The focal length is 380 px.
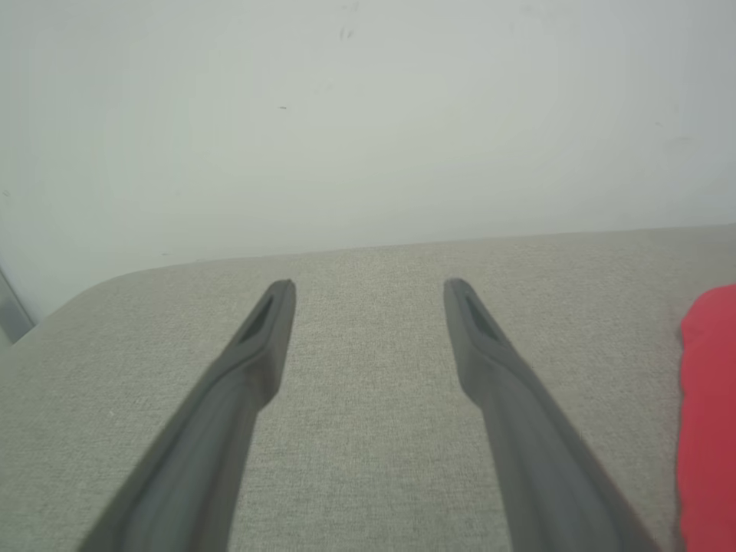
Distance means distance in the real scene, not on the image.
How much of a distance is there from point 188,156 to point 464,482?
616 millimetres

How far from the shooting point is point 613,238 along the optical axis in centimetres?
43.6

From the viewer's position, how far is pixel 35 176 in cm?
63.2

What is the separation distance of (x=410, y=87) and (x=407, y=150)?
94 millimetres

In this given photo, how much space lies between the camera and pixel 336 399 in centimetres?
26.0

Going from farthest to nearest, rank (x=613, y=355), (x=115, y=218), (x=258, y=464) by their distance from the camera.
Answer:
(x=115, y=218)
(x=613, y=355)
(x=258, y=464)

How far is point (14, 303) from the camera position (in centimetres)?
75.2

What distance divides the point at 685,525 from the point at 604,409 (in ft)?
0.230

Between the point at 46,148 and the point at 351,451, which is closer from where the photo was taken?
the point at 351,451

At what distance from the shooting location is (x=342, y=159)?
1.993 ft

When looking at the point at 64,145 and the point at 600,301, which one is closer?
the point at 600,301

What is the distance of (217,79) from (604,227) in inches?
27.44

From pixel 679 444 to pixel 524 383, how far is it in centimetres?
21.3

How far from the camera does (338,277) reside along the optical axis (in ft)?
1.351

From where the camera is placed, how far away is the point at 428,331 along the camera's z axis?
310 millimetres

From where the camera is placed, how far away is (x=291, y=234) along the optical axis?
0.677 metres

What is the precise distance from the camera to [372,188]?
2.072ft

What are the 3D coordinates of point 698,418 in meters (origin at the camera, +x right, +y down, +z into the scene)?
(0.199, 0.086, 0.212)

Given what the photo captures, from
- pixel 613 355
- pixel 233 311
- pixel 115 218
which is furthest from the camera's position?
pixel 115 218

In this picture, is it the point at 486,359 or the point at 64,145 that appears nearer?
the point at 486,359

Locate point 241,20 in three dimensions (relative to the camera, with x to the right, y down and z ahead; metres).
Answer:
(-0.179, -0.360, 0.514)

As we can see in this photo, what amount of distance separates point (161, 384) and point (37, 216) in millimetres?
607

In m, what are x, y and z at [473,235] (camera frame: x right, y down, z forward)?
(0.191, -0.073, 0.673)
